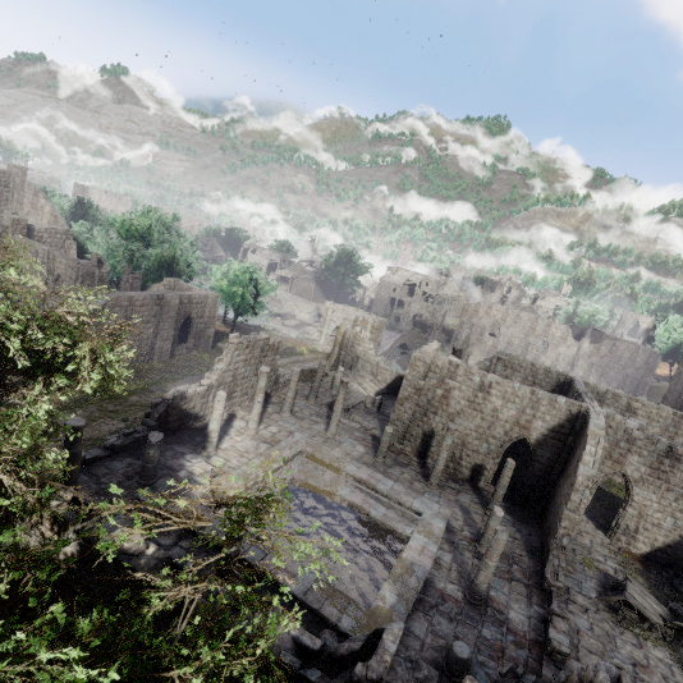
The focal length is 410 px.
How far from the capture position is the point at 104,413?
85.5ft

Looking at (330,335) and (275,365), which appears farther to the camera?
(330,335)

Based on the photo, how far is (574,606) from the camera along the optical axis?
16.8 m

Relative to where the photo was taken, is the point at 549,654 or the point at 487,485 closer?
the point at 549,654

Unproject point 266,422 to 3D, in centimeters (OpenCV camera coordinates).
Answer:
(-454, 508, 2574)

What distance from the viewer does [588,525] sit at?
76.2ft

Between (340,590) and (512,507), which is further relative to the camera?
(512,507)

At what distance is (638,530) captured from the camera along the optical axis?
70.0 ft

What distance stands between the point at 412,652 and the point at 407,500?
795 cm

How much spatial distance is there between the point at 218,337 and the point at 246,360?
2210 cm

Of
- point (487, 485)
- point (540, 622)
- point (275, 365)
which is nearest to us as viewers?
point (540, 622)

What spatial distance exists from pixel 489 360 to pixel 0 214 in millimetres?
54901

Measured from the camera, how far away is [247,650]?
173 inches

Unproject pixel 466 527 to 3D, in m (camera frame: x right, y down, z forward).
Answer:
(6.40, 9.49, 20.36)

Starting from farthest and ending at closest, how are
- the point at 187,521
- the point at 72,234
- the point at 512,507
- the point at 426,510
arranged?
1. the point at 72,234
2. the point at 512,507
3. the point at 426,510
4. the point at 187,521

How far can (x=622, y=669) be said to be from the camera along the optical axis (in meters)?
14.3

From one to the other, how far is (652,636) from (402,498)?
11.6 metres

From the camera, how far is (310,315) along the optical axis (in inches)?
3142

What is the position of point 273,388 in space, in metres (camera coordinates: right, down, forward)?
(-4.84, 3.43, 30.06)

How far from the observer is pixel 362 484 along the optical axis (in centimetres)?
2186

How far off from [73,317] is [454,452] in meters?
21.8

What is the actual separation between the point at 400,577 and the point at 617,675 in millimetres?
7710

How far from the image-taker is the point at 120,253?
5127 cm
